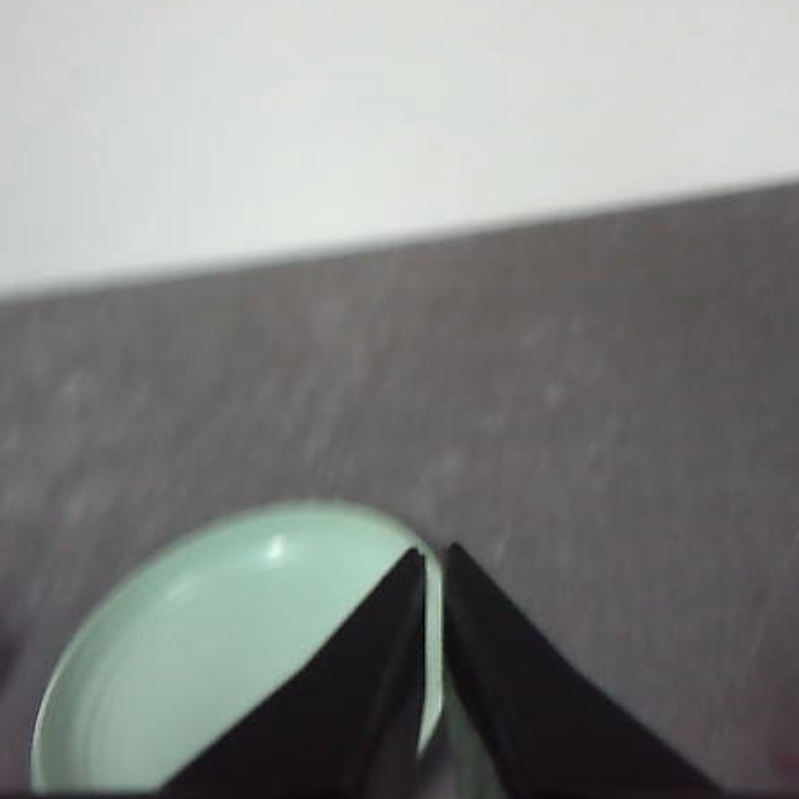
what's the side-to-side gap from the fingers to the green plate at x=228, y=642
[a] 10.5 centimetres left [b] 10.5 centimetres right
a

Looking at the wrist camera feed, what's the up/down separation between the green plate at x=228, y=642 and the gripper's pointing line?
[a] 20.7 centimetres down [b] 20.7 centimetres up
a

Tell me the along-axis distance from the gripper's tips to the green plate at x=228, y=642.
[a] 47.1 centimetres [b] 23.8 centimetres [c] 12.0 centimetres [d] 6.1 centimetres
b

